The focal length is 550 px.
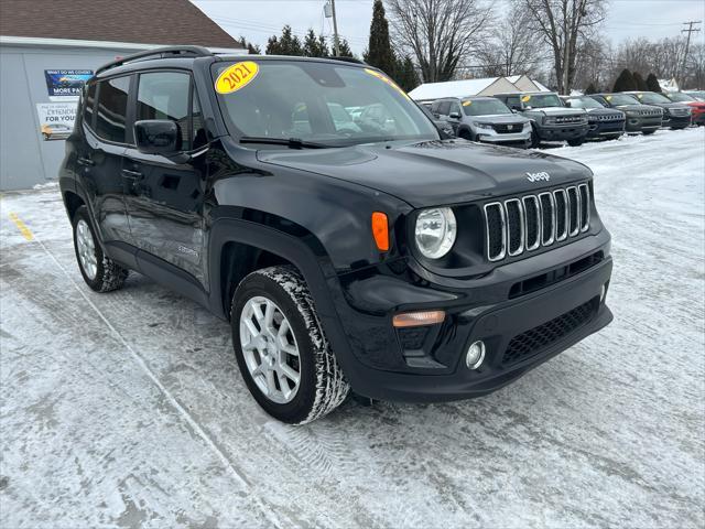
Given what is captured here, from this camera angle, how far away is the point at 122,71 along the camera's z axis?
13.4 ft

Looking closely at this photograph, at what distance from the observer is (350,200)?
2.29 meters

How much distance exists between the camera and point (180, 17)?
1792 cm

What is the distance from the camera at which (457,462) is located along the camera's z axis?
2486 mm

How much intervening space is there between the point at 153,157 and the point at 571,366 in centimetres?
289

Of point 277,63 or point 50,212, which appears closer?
point 277,63

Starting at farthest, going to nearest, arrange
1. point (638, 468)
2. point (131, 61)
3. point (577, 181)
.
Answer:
point (131, 61) → point (577, 181) → point (638, 468)

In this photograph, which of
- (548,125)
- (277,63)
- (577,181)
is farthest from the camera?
(548,125)

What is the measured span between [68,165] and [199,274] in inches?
97.8

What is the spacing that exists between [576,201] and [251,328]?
179cm

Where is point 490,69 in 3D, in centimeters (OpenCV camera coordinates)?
(1565, -2201, 6281)

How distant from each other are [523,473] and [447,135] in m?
2.34

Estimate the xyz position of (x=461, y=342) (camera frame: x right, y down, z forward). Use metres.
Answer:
(0.43, 0.31, 2.20)

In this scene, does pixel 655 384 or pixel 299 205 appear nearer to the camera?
pixel 299 205

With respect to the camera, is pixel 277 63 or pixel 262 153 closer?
pixel 262 153

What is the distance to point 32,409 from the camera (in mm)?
3018

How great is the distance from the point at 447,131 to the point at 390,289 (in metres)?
2.18

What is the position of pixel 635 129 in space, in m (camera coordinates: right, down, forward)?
(10.35, -4.94, 20.33)

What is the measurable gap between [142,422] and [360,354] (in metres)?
1.32

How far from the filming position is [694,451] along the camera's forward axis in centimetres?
254

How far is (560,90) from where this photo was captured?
52.9 meters

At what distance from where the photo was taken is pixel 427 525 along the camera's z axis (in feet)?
6.97

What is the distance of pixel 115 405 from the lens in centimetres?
304
